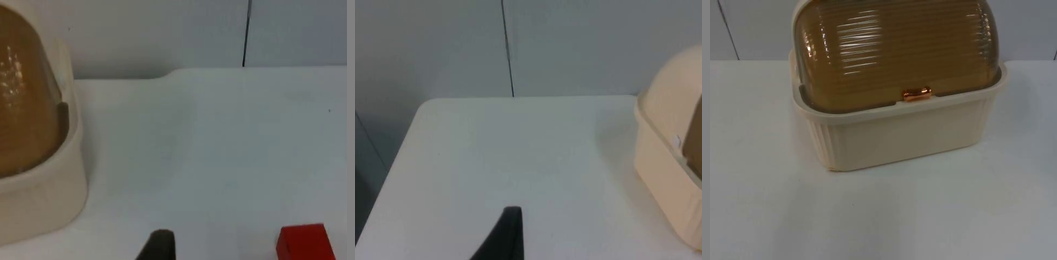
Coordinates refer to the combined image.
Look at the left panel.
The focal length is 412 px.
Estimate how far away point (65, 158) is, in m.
0.443
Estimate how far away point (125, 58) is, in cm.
74.0
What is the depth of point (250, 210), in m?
0.551
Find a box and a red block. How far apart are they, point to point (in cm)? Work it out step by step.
Box: pixel (23, 189), depth ≈ 43.8 cm
Red block: pixel (306, 254), depth ≈ 45.5 cm
Offset across the image ≈ 31.1 cm
Depth offset = 45.5 - 43.8 = 1.7 cm
Distance = √(offset across the image² + depth offset²) = √(31.1² + 1.7²) = 31.1 cm
